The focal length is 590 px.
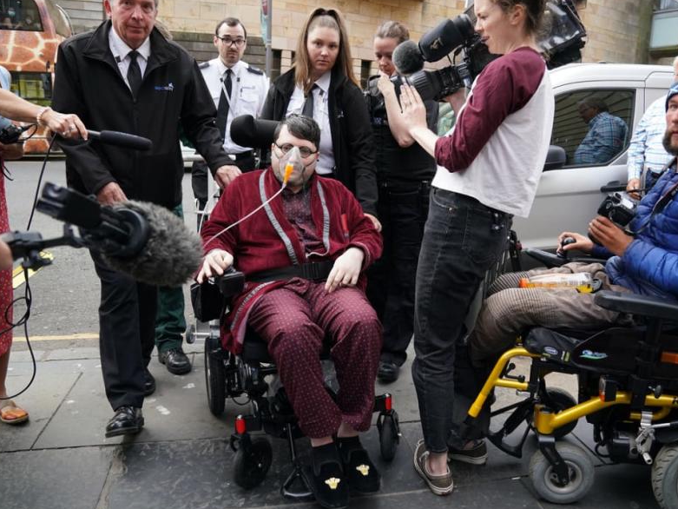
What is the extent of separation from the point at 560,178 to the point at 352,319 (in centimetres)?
281

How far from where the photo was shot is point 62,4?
1807 cm

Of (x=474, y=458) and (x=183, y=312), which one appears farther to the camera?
(x=183, y=312)

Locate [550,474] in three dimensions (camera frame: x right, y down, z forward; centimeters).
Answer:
(88, 92, 242)

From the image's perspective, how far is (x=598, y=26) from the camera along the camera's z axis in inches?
937

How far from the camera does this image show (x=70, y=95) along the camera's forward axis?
2844 millimetres

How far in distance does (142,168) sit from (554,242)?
3138 millimetres

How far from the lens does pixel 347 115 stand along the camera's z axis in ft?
11.1

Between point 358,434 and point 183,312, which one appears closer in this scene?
point 358,434

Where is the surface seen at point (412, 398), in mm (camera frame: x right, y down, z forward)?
(430, 835, 3395)

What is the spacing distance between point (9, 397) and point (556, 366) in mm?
2667

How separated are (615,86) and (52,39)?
11.4 m

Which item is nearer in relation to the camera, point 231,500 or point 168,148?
point 231,500

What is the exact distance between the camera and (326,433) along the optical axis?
7.67ft

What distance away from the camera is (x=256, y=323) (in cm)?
245

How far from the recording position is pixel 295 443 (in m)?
2.66

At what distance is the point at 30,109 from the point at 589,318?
99.9 inches

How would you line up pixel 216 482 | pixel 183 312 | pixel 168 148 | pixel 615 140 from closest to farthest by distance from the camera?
pixel 216 482, pixel 168 148, pixel 183 312, pixel 615 140

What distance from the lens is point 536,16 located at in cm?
215

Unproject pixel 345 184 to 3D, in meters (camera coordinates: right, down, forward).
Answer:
(0.04, -0.41, 3.43)

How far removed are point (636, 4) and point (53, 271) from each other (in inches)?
1062

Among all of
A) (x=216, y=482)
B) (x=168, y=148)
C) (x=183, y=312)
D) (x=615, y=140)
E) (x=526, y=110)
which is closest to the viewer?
(x=526, y=110)

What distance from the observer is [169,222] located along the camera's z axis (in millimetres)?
1429
